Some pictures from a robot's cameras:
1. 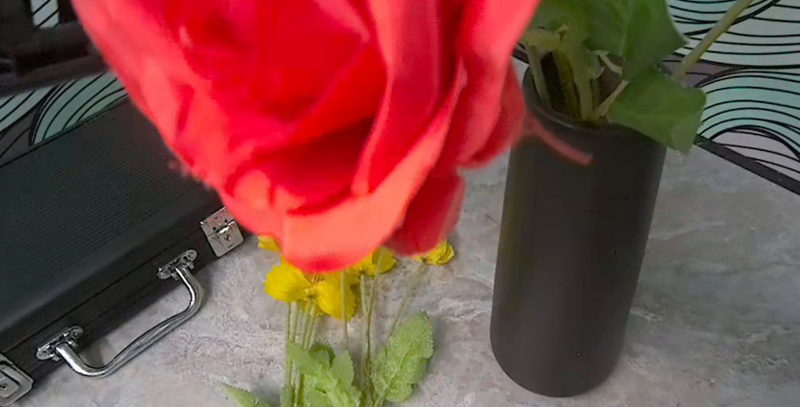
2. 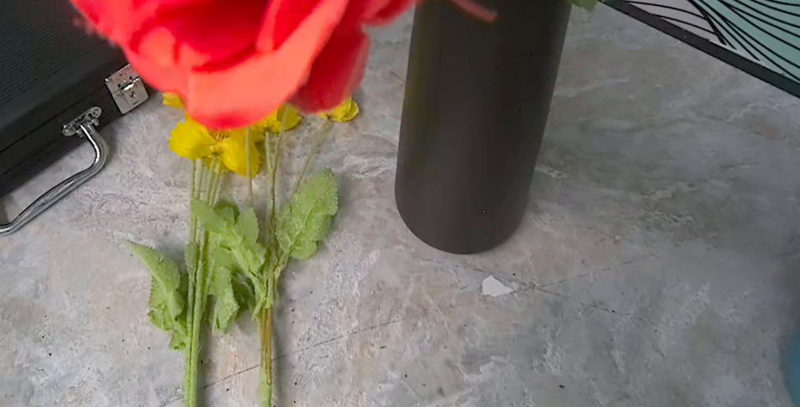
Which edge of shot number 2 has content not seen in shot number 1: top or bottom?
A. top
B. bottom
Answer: B.
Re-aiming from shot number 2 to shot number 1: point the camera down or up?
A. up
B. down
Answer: A.
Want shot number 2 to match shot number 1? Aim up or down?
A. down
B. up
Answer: B.
